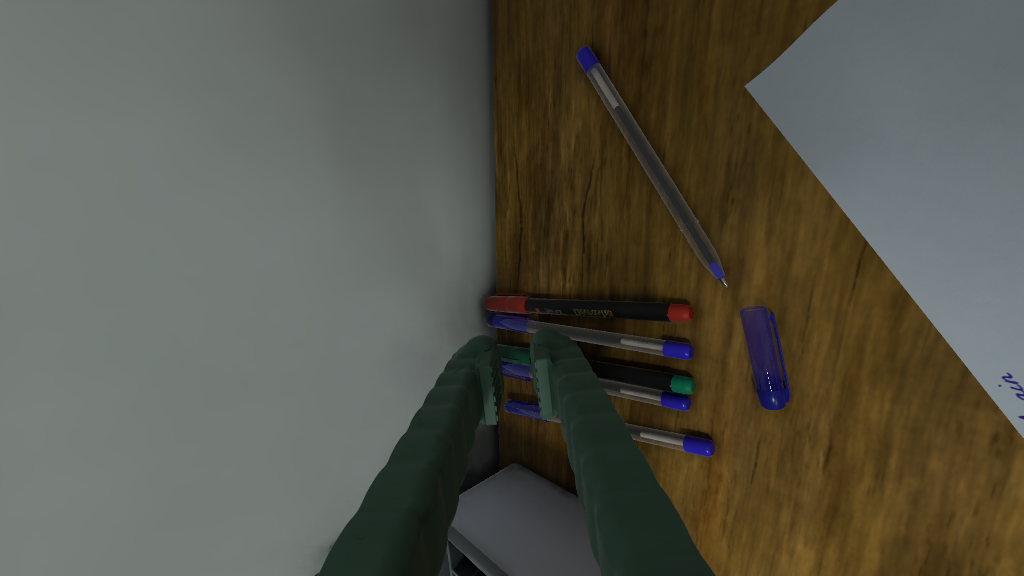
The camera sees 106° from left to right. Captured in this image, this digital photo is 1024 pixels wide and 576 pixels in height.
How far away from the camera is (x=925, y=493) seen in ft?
0.438

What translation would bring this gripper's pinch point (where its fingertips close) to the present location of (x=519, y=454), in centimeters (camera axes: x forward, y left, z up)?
(6.8, -0.3, -8.0)

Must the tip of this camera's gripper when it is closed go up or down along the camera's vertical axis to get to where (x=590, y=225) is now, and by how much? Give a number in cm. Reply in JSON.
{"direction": "up", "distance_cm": 8.2}

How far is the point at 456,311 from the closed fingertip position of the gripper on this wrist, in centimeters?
6.3

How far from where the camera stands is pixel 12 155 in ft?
0.416

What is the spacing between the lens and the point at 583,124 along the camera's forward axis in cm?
20.5

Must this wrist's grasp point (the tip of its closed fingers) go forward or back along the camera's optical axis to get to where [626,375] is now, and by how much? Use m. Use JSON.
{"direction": "back", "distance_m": 0.026}

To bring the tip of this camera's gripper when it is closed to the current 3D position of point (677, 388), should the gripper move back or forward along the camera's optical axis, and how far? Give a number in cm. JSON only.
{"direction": "back", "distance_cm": 4.5}

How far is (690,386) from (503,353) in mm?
127

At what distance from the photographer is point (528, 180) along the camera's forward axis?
0.788ft

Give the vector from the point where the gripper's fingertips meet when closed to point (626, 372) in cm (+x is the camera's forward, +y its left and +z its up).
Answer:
(-2.6, -5.7, 0.3)

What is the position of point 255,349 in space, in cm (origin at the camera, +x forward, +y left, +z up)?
(18.5, 12.2, -2.9)

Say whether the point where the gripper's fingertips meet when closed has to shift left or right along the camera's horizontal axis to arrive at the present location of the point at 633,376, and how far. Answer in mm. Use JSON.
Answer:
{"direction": "right", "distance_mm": 60}

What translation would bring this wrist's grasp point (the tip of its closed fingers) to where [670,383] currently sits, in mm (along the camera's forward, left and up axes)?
(-43, -73, 2)

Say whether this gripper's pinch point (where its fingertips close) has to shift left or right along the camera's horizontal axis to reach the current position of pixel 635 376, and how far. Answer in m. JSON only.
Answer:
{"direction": "right", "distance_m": 0.060}

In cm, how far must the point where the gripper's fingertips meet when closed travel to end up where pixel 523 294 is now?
5.2

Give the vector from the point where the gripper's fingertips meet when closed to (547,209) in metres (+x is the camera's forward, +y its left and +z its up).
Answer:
(0.004, -0.018, 0.095)

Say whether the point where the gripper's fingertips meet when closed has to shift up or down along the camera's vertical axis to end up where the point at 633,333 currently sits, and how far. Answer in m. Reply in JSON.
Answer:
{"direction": "up", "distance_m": 0.023}
